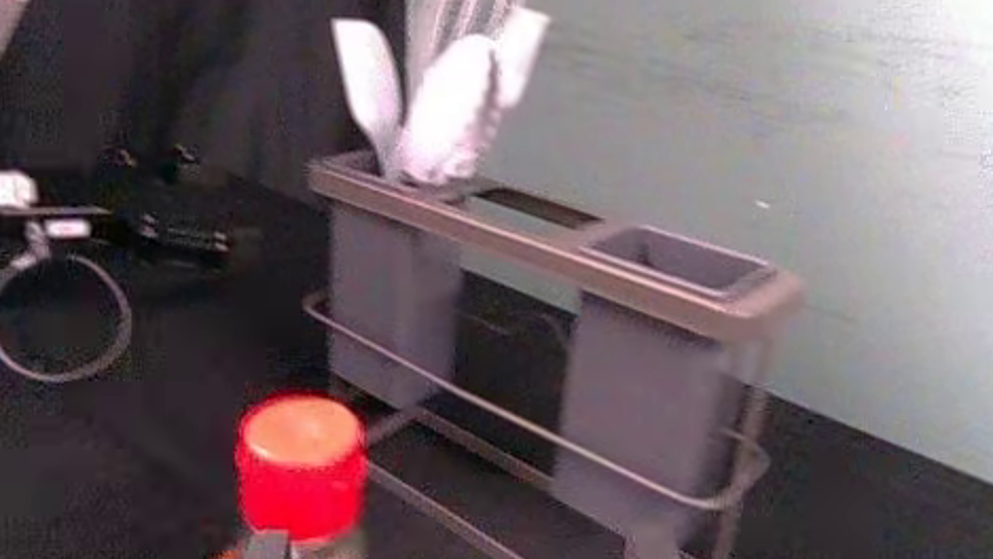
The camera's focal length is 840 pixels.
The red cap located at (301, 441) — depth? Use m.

The red cap located at (301, 441) sits about 0.205 m away.

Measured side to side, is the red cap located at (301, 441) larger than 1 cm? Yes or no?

Yes.

